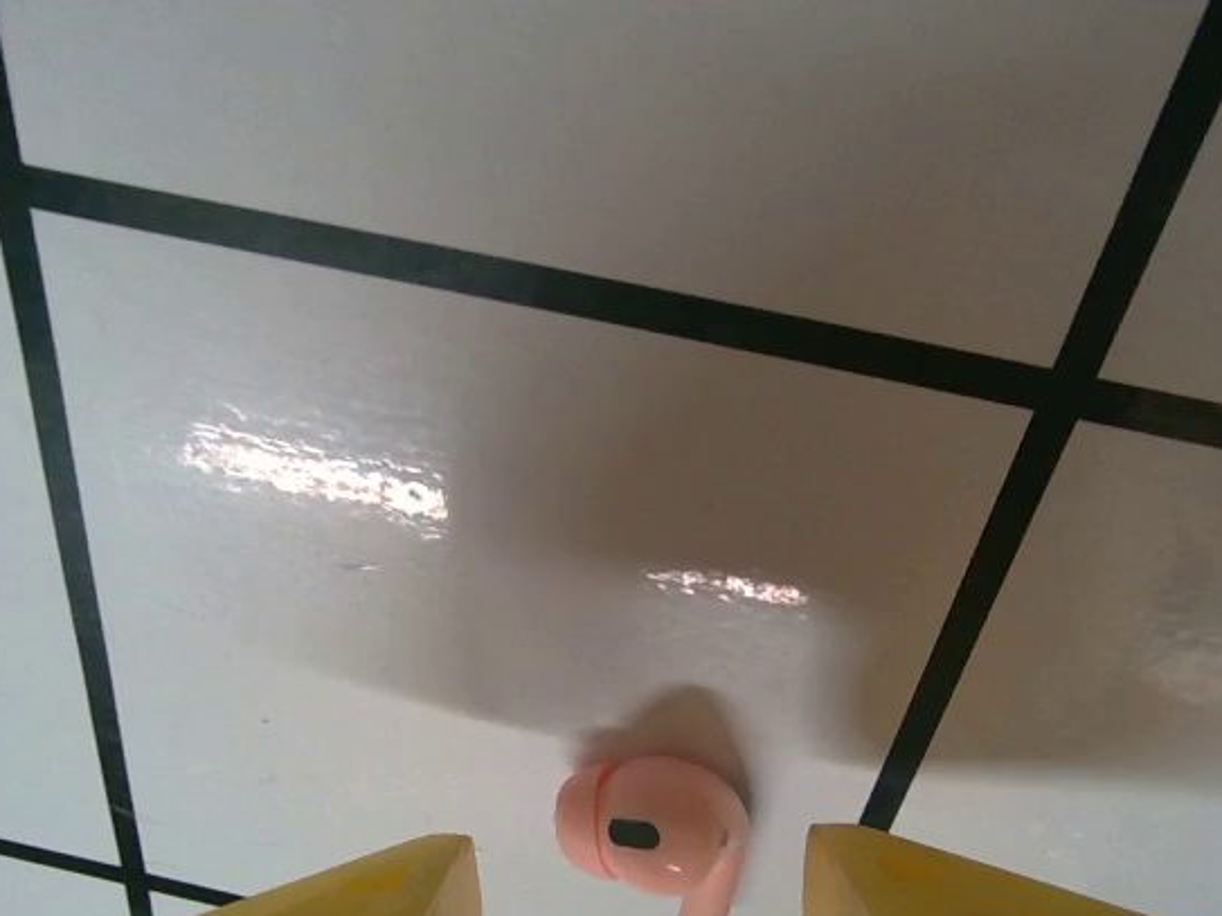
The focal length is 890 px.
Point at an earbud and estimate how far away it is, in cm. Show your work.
Pixel: (651, 822)
Endpoints: (578, 772), (735, 885)
Span in pixels = √((735 − 578)² + (885 − 772)²) = 193 px
Physical span ≈ 2.4 cm
Depth = focal length × physical span / span in pixels = 890 × 2.4 / 193 = 11.1 cm
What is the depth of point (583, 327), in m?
0.08
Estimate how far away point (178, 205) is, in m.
0.08
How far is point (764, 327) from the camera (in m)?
0.08
